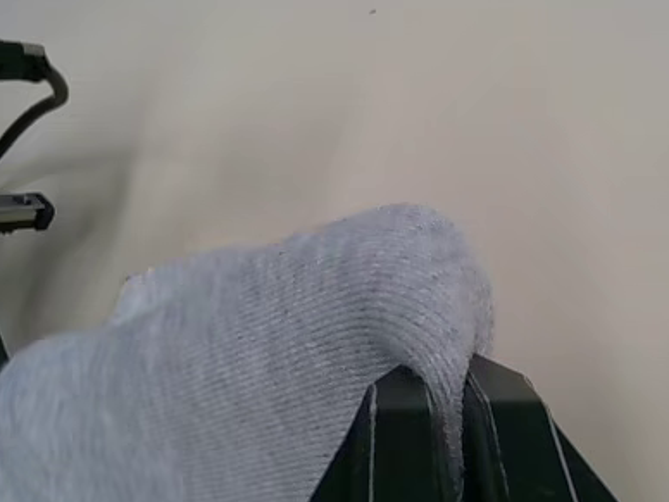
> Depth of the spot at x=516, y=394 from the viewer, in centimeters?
7.6 cm
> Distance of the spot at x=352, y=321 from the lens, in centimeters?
10.3 cm
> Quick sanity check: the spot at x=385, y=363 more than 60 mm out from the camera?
yes
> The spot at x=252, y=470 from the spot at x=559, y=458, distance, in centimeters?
6.8 cm
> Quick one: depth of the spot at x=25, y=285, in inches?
11.8 in
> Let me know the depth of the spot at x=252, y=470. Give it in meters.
0.121 m
